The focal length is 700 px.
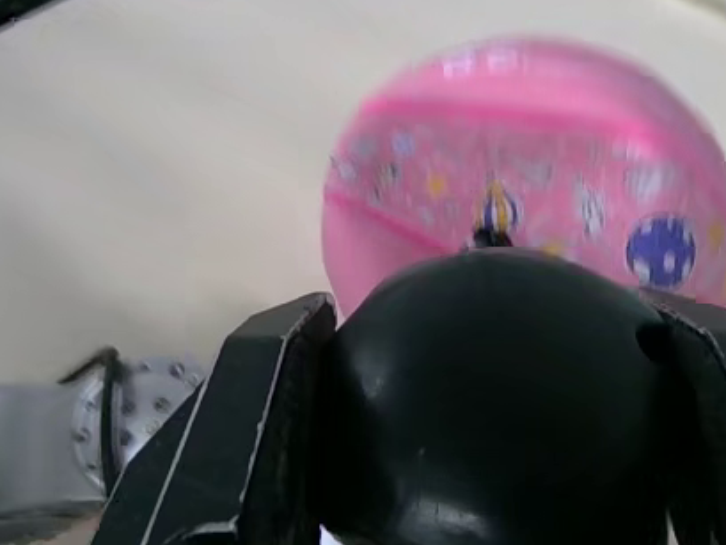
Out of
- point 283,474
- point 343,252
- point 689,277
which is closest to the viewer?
point 283,474

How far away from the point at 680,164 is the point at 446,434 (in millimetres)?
187

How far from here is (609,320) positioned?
0.081m

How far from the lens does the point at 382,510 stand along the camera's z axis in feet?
0.237

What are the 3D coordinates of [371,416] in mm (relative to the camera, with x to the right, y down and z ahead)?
(1, 16, 76)

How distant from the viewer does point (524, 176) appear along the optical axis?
0.871 ft

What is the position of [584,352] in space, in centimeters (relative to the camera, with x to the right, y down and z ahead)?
(2.5, 0.9, 7.7)

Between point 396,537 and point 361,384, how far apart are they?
17 mm

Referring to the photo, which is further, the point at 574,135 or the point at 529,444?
the point at 574,135

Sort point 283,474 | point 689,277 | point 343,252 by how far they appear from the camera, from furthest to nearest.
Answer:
1. point 343,252
2. point 689,277
3. point 283,474

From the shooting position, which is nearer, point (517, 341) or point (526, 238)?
point (517, 341)

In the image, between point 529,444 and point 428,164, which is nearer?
point 529,444

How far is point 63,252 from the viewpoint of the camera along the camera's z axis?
456 millimetres

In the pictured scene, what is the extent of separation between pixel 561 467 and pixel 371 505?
0.020 meters

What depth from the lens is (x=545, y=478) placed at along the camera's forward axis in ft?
0.228

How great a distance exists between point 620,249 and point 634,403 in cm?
18.0

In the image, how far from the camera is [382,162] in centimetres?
28.6

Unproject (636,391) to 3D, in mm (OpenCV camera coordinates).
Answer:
(30, 13, 75)

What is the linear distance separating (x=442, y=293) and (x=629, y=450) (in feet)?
0.090

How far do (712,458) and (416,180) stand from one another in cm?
22.2

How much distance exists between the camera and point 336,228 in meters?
0.296

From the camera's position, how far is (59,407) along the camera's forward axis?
0.276m

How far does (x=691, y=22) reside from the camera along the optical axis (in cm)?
49.9
